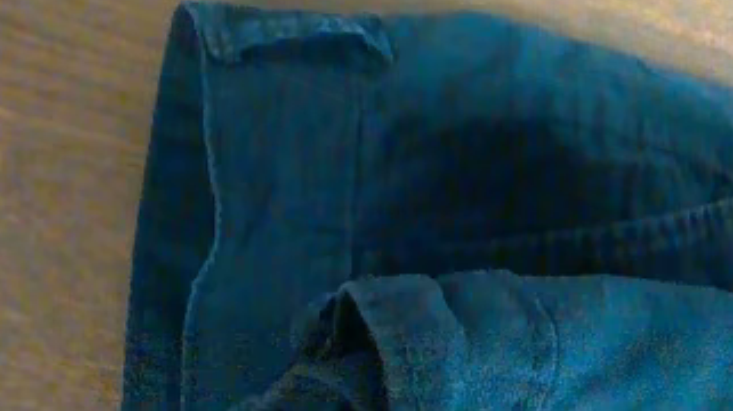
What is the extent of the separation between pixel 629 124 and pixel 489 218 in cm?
6.9

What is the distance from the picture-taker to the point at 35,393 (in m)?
0.190

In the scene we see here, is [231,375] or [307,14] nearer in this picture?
[231,375]

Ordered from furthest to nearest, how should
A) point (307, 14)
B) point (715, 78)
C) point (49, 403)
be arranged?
1. point (715, 78)
2. point (307, 14)
3. point (49, 403)

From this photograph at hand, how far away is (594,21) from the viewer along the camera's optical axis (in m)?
0.276

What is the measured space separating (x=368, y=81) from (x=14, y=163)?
0.104 meters

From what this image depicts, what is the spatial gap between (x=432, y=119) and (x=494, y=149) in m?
0.023

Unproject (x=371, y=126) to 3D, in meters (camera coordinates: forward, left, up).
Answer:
(0.233, -0.002, 0.025)

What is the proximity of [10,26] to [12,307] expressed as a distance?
0.257 ft

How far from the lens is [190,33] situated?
0.225 m

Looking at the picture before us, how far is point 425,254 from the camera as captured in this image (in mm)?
228

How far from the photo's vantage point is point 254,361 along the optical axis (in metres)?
0.202

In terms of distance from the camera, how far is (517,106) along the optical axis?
25.0 centimetres

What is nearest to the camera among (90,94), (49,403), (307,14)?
(49,403)

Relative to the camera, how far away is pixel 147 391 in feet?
0.645

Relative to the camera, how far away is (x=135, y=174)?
0.211 metres

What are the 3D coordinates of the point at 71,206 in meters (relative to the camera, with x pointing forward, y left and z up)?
(0.204, 0.078, 0.000)

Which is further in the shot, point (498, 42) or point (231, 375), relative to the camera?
point (498, 42)

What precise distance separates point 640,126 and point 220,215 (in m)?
0.154

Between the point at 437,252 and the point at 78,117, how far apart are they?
110 mm

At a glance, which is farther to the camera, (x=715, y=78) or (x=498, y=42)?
(x=715, y=78)

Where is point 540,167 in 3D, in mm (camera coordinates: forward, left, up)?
(247, -59, 13)

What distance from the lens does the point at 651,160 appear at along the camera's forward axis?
0.261m
